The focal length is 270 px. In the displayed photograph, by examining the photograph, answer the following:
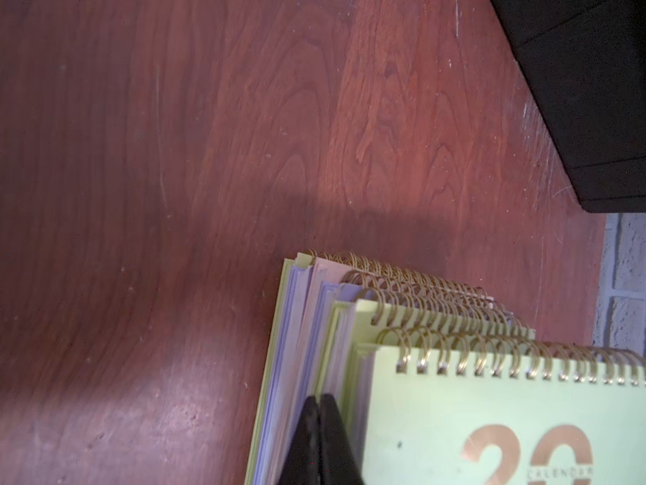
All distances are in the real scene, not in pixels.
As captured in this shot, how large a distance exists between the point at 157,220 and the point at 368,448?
12.2cm

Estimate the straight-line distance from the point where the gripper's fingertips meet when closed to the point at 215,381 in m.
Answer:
0.07

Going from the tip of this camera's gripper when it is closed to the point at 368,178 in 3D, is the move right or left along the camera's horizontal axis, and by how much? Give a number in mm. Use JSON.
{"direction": "right", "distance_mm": 31}

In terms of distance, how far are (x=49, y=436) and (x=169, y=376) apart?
42 millimetres

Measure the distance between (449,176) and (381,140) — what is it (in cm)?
8.2

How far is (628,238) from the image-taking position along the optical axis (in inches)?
19.13

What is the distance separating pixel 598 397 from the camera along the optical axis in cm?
13.1

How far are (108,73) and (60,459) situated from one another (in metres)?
0.14

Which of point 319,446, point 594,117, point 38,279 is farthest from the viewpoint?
point 594,117

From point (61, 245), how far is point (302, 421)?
0.11m

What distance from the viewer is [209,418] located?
134mm

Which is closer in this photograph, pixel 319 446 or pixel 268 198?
pixel 319 446

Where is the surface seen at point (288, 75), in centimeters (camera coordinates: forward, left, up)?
(15.2, 1.9, 8.7)

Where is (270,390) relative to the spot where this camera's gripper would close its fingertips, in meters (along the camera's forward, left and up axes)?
(0.038, 0.026, -0.017)

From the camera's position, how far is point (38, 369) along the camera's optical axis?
0.10 metres

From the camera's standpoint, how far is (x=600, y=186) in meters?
0.35

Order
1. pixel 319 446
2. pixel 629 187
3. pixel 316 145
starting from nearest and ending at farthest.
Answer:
1. pixel 319 446
2. pixel 316 145
3. pixel 629 187

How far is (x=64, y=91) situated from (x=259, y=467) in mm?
173

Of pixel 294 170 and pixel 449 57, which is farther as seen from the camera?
pixel 449 57

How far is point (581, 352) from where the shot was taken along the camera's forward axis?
136 millimetres

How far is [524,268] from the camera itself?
317mm

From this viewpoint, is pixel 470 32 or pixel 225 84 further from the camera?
pixel 470 32

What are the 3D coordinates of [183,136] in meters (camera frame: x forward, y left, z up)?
(0.125, 0.065, 0.046)

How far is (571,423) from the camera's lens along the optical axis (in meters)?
0.13

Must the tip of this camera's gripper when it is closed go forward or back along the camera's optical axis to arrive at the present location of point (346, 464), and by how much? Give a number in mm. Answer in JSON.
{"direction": "back", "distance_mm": 33}

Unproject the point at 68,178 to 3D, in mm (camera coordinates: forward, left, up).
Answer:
(105, 99, 23)

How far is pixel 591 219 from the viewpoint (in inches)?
17.38
